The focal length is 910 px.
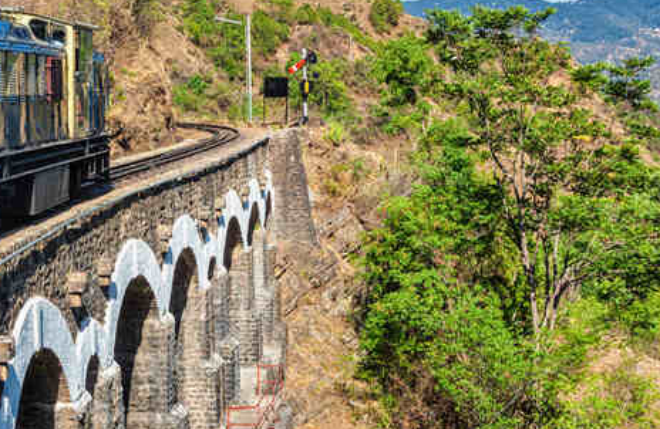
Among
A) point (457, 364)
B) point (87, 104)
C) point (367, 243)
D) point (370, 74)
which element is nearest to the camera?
point (87, 104)

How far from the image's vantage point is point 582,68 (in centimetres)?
2160

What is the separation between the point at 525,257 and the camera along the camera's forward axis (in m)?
24.7

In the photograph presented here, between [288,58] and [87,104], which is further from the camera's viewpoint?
[288,58]

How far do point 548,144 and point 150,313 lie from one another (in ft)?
43.8

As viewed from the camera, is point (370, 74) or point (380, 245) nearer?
point (380, 245)

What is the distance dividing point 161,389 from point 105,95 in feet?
21.2

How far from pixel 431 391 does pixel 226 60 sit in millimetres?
33223

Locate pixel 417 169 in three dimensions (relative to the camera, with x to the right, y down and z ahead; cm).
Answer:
(274, -141, 2890)

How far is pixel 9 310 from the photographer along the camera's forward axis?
722 centimetres

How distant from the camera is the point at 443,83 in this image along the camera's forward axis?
75.7 feet

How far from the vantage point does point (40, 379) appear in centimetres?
877

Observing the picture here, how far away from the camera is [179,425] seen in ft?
42.7

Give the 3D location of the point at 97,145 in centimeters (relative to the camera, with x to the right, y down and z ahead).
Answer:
(-402, -119, 1551)

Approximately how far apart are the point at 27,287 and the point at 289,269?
20.6 m

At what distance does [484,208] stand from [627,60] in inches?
211

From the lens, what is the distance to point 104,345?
9.99m

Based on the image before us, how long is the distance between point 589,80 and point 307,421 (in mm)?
10738

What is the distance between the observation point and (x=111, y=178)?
16.4 metres

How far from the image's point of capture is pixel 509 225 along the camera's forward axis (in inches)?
988

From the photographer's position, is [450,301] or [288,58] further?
[288,58]

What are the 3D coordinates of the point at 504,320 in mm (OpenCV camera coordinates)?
(5031, 3077, 26641)

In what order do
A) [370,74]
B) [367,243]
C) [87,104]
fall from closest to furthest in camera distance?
[87,104] < [367,243] < [370,74]
